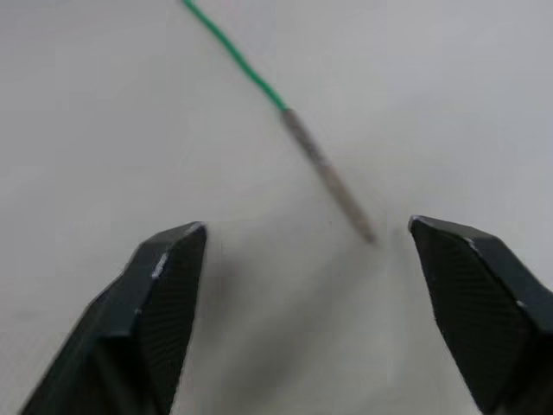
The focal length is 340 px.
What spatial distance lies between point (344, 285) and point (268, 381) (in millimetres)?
36

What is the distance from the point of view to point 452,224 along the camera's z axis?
8.6cm

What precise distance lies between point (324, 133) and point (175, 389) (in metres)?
0.09

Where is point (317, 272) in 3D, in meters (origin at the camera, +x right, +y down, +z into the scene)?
(0.013, 0.022, 0.108)

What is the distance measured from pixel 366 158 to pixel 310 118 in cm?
2.5

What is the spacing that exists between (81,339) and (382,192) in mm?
96

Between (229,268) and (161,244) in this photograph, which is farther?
(229,268)

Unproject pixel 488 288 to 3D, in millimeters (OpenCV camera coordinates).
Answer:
(41, 16, 65)

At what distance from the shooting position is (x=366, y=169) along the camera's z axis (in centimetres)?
11.9

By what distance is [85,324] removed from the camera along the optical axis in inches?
2.38

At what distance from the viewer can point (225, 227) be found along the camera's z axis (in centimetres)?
11.0

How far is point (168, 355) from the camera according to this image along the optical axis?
0.230ft

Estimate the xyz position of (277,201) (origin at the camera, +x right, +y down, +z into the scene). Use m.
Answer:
(0.000, -0.001, 0.114)

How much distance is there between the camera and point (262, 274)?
106 millimetres

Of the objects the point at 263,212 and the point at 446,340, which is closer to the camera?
the point at 446,340

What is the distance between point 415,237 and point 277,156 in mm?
52

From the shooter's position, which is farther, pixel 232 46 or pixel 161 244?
pixel 232 46

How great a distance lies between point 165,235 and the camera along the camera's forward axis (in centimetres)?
8.1

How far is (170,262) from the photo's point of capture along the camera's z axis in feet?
0.23

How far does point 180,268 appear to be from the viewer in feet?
0.26

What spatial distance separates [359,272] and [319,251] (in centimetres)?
1.5
